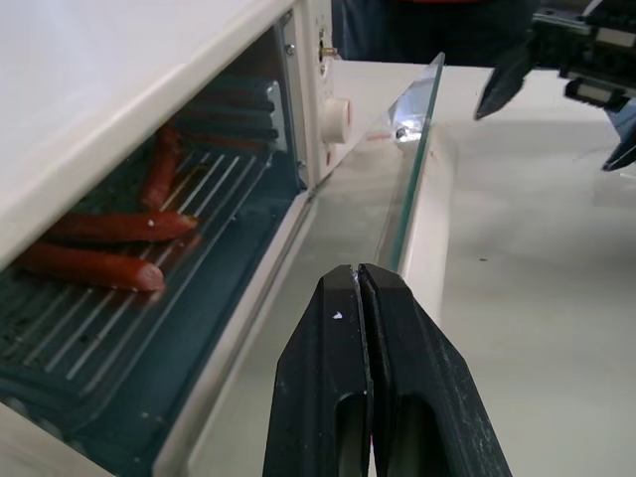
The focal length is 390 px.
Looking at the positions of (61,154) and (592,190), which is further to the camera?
(592,190)

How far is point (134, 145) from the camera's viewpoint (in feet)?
0.425

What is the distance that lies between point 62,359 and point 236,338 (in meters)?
0.094

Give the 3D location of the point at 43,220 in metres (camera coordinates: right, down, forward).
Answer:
(-0.074, -0.006, 0.105)

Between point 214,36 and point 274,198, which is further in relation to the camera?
point 274,198

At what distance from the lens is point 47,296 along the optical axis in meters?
0.224

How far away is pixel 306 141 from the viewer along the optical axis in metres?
0.300

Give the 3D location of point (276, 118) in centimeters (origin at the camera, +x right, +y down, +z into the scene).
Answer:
(-3.0, -9.1, 29.2)

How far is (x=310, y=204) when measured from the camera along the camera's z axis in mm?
334

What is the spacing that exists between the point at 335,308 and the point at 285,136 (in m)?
0.247

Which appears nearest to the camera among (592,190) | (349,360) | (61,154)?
(349,360)

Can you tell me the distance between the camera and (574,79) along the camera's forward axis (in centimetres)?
23.6

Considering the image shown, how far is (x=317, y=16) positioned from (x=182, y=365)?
23.7cm

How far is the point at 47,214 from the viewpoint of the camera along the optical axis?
10.6 cm

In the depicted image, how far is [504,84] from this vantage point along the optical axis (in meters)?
0.245

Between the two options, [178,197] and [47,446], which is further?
[178,197]

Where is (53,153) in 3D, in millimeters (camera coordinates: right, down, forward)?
(-81, -27, 119)

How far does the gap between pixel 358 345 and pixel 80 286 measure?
21.2 centimetres

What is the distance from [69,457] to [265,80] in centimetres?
23.9

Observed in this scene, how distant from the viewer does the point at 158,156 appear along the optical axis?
0.294m

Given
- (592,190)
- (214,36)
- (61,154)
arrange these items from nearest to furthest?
(61,154) < (214,36) < (592,190)

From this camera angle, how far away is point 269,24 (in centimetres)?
20.2
